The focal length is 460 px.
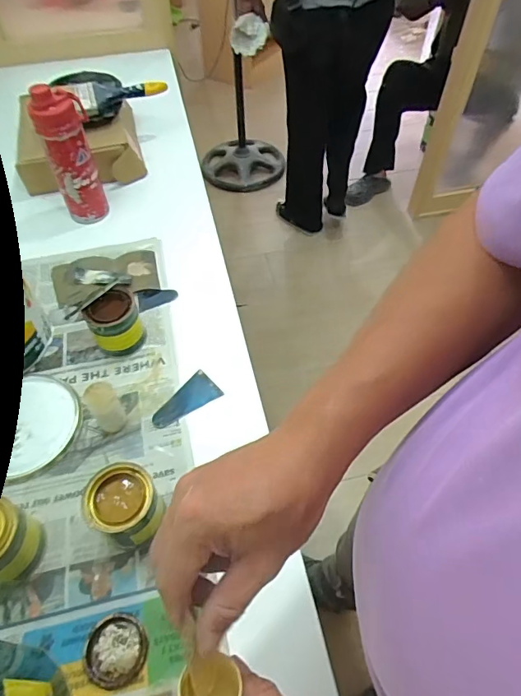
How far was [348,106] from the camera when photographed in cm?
165.5

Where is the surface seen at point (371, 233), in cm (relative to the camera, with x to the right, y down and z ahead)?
(45.6, -46.9, 186.9)

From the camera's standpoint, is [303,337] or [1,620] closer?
[1,620]

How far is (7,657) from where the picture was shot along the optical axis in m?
0.389

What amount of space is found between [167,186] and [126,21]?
1.710 ft

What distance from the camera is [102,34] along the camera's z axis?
1.094 m

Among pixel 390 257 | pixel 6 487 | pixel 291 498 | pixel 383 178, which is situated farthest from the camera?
pixel 383 178

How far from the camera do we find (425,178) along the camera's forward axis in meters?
1.913

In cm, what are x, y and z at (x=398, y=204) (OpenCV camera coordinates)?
(59.0, -61.1, 194.5)

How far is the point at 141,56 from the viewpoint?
1142mm

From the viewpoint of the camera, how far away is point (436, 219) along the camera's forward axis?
1.906 m

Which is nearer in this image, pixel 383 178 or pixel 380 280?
pixel 380 280

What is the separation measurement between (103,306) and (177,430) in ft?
0.642

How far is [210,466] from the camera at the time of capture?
301mm

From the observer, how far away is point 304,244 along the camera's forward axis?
1.846 meters

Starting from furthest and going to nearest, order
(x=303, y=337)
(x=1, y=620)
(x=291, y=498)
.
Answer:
(x=303, y=337)
(x=1, y=620)
(x=291, y=498)

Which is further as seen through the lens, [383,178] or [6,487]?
[383,178]

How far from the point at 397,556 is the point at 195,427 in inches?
14.39

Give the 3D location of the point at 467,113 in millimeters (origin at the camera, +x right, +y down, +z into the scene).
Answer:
(813, -919, 1789)

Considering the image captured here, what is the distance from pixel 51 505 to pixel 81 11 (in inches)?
45.77

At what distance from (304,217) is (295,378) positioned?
0.840 m

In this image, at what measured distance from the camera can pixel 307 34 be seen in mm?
1225

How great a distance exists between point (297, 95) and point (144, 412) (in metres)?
1.291
